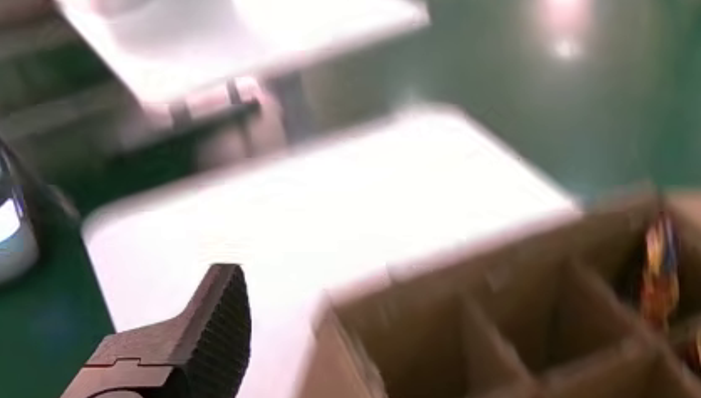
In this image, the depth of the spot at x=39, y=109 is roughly 255.8 cm.
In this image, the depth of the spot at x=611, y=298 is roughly 44.1 cm.
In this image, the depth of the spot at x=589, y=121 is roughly 212.7 cm.
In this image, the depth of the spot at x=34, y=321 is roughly 168.7 cm.
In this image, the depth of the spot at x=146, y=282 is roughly 89.7 cm.
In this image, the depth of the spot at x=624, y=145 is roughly 201.4 cm.
